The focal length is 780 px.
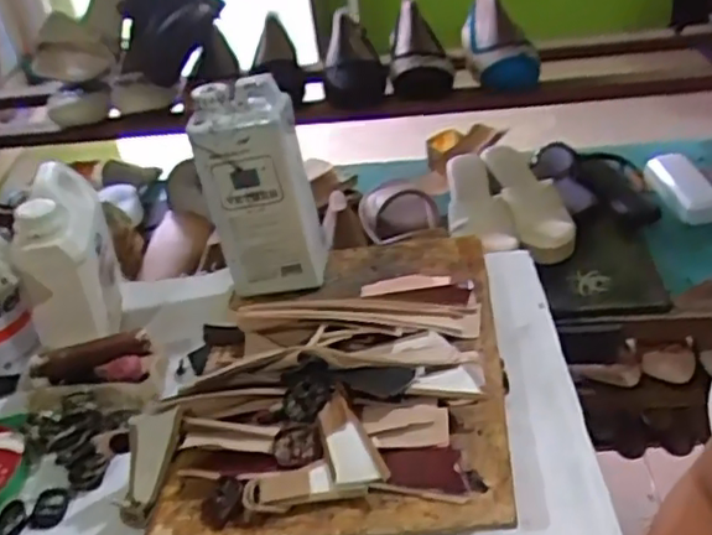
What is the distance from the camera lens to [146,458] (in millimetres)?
606

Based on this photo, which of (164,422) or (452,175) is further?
(452,175)

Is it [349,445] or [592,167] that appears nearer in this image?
[349,445]

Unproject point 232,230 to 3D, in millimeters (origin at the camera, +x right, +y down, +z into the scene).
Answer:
(-116, -34, 733)

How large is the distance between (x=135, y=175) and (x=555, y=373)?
0.994 meters

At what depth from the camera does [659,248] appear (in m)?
1.042

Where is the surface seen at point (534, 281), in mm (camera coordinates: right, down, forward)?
(182, 15, 792)

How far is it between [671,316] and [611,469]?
54.9 centimetres

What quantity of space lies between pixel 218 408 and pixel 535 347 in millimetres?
307

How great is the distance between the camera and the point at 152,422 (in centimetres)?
59.5

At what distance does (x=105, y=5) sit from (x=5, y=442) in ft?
1.858

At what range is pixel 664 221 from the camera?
1.074 m

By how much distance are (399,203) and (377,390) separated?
554 mm

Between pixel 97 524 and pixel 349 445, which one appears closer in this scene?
pixel 349 445

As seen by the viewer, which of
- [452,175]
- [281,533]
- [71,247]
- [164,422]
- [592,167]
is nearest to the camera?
[281,533]

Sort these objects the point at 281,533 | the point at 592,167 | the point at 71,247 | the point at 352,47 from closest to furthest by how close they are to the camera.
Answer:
the point at 281,533, the point at 71,247, the point at 352,47, the point at 592,167

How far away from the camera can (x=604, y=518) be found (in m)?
0.567

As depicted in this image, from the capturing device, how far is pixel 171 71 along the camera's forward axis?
113.2 centimetres

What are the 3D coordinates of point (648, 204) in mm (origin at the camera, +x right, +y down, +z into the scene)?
(413, -88, 1097)

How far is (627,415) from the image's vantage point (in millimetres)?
1232

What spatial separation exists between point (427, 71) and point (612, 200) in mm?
351

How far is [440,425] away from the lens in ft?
1.854

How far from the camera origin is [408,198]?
110.7 cm
